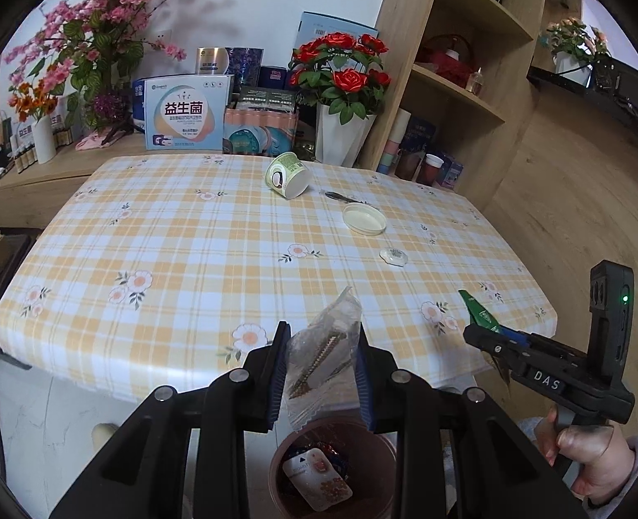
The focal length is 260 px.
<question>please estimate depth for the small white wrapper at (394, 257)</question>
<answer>I'd say 416mm.</answer>
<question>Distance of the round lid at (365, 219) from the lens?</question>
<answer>The depth is 501mm.</answer>
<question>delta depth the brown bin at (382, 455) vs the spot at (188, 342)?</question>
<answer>Approximately 165mm.</answer>
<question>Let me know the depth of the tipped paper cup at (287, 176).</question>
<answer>I'd say 444mm.</answer>
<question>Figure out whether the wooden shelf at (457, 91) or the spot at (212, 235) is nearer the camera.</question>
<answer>The spot at (212, 235) is closest.</answer>
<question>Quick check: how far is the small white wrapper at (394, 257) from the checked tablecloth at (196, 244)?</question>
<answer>Somewhere around 316mm.</answer>
